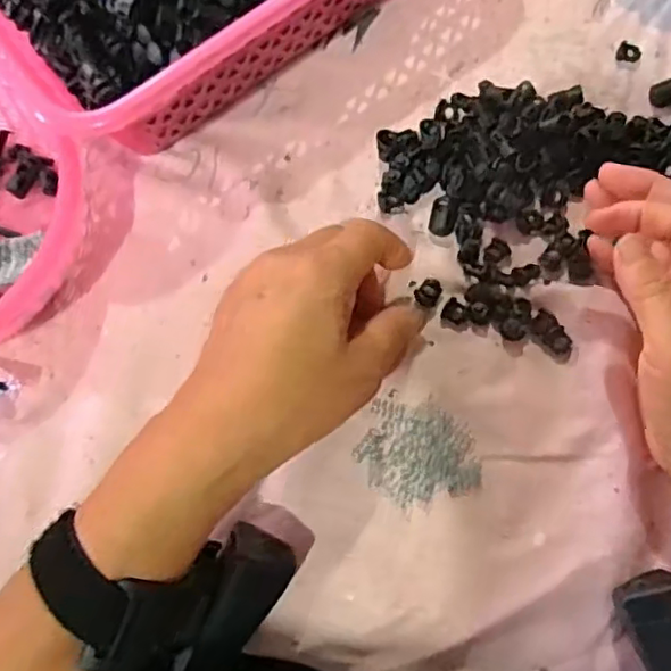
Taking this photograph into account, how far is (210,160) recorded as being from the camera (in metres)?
0.404

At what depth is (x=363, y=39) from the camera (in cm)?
41.6

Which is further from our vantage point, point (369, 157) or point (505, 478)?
point (369, 157)

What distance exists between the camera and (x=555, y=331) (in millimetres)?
345

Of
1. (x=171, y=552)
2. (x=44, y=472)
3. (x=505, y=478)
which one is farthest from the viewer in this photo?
(x=44, y=472)

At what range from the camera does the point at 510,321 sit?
1.134ft

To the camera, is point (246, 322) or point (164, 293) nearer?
point (246, 322)

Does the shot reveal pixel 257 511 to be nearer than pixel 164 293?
Yes

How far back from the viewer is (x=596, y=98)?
0.382 m

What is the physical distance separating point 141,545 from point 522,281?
0.712 ft

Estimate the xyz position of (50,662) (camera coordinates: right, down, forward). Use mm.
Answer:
(-101, 118, 270)

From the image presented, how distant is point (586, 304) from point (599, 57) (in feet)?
0.525

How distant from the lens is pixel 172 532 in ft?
0.885

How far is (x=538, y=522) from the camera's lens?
32.4 cm

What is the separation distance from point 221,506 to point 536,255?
0.670 feet

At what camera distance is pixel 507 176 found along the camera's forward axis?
0.359m

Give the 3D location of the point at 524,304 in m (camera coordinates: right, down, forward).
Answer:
(0.101, -0.017, 0.351)

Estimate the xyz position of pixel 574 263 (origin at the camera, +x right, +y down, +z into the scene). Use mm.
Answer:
(130, -39, 356)

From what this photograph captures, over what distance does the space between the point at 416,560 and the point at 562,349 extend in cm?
12.7

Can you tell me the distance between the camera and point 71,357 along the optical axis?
0.382 m

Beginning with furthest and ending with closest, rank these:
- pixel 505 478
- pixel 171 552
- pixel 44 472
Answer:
pixel 44 472, pixel 505 478, pixel 171 552

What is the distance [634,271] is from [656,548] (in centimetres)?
13.4

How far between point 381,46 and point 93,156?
0.597ft
